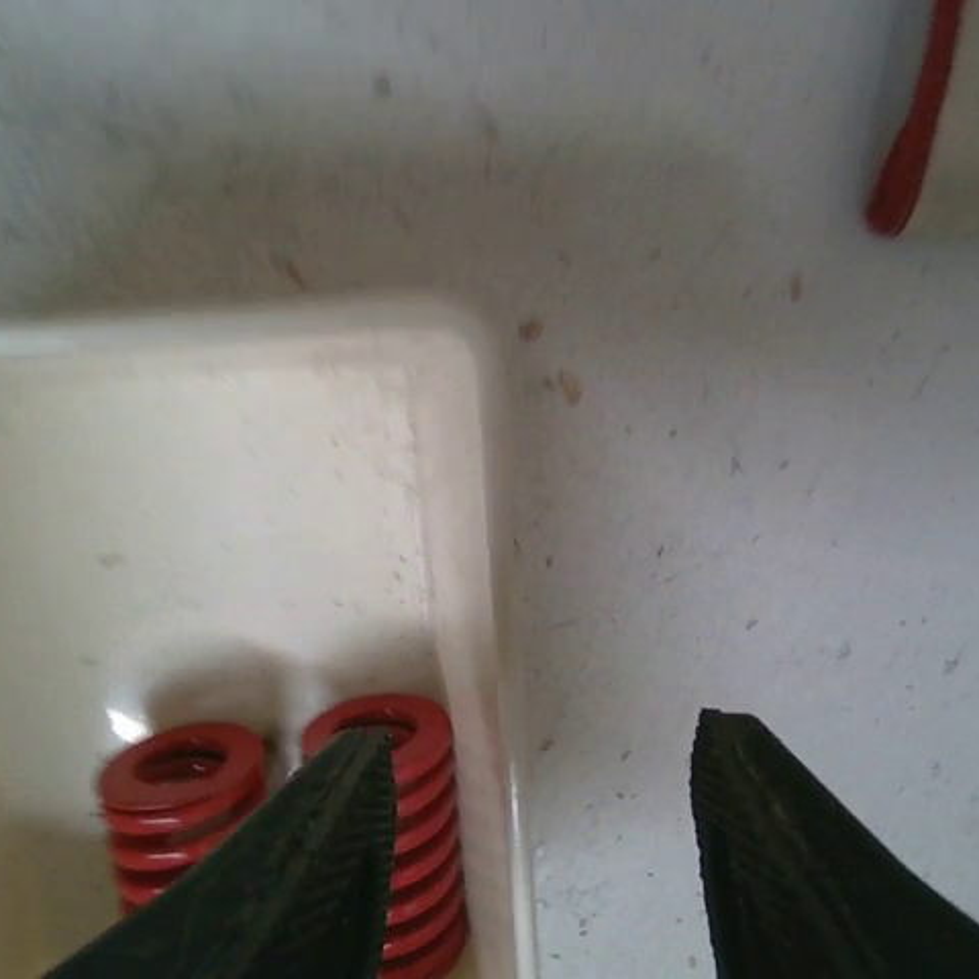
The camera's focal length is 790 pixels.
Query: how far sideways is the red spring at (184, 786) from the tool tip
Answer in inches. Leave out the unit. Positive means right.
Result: -2.6
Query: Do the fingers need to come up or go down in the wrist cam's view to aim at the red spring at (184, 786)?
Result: down
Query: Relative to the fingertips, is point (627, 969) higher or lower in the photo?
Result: lower
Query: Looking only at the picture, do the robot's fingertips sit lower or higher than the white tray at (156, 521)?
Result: lower
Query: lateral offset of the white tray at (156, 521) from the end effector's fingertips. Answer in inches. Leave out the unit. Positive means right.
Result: -3.0
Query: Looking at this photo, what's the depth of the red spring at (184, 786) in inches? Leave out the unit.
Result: 5.8
